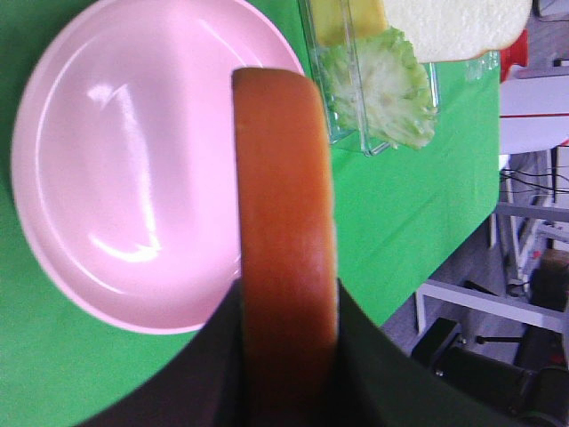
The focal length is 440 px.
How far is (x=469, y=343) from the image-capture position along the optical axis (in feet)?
8.939

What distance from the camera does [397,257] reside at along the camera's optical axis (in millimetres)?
517

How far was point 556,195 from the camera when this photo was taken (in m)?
3.309

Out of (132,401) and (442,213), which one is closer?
(132,401)

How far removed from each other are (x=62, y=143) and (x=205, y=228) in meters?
0.109

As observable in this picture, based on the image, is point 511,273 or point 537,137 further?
point 511,273

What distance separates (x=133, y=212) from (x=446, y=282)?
237.3 centimetres

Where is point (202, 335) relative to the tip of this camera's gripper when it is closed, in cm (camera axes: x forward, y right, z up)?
(-3.4, -1.6, 0.4)

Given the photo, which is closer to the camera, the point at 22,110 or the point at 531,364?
the point at 22,110

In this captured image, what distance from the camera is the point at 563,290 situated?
10.041ft

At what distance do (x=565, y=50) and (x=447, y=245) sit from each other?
11.768 ft

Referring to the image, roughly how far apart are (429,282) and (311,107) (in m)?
2.097

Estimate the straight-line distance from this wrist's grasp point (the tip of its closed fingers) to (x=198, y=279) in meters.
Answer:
0.188

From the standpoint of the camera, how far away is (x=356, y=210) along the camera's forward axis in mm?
444

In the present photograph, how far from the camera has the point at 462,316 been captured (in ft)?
8.485

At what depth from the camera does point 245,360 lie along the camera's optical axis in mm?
78

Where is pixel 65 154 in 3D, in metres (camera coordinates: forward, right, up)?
(0.227, -0.112, 0.020)

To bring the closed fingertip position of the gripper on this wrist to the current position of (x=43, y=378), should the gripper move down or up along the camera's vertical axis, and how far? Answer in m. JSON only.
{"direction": "down", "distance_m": 0.068}

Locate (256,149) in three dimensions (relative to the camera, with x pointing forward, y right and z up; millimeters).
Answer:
(78, -5, 8)

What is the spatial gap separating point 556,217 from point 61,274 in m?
2.862

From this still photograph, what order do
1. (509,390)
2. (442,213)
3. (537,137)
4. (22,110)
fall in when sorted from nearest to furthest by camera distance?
1. (22,110)
2. (509,390)
3. (442,213)
4. (537,137)

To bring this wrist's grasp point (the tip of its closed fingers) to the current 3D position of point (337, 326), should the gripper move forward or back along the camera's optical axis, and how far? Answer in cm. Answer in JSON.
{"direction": "back", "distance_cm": 3.8}

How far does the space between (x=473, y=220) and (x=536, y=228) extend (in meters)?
2.995

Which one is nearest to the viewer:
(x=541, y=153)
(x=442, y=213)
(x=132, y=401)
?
(x=132, y=401)

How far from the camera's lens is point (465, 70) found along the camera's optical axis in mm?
592

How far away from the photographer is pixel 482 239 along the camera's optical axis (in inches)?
105.95

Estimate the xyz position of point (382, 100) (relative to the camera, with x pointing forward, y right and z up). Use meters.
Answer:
(0.334, 0.076, 0.071)
